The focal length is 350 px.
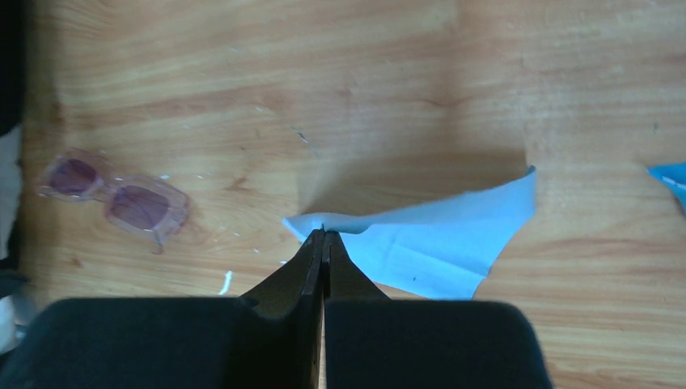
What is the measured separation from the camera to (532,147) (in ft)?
0.615

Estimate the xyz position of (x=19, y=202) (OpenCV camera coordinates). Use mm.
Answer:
(-350, 10, 376)

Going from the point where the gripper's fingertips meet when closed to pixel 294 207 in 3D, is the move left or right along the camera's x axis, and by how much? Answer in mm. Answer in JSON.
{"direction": "left", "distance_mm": 28}

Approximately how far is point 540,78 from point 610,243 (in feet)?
0.325

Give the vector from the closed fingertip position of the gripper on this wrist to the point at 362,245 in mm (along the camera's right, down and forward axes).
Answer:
(21, 16, 82)

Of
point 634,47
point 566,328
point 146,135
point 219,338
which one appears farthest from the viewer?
point 146,135

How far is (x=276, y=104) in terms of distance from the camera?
23.3cm

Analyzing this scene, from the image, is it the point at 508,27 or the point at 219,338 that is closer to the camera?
the point at 219,338

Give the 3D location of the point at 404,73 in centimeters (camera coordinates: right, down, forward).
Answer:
(3.7, -6.8, 19.8)

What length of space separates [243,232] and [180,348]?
10.24 inches

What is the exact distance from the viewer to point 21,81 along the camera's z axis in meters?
0.303

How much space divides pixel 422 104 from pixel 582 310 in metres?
0.156

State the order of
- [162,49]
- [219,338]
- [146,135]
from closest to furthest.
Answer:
1. [219,338]
2. [162,49]
3. [146,135]

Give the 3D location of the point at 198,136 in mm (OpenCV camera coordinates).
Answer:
(-108, -43, 265)

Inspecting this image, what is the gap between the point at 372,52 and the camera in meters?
0.200

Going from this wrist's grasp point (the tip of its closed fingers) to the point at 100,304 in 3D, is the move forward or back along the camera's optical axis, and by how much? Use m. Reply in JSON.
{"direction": "back", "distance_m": 0.116}

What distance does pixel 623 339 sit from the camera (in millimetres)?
204

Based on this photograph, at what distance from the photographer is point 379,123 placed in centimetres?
21.2

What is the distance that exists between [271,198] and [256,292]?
0.598 ft

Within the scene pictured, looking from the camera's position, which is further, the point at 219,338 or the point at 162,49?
the point at 162,49

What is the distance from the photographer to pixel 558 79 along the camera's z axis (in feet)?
0.567

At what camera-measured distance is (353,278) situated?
0.298 ft

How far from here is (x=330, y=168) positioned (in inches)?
9.24

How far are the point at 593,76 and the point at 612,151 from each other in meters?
0.040

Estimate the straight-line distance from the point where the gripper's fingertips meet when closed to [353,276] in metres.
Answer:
0.058

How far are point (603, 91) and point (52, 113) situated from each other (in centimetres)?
41.9

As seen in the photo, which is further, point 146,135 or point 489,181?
point 146,135
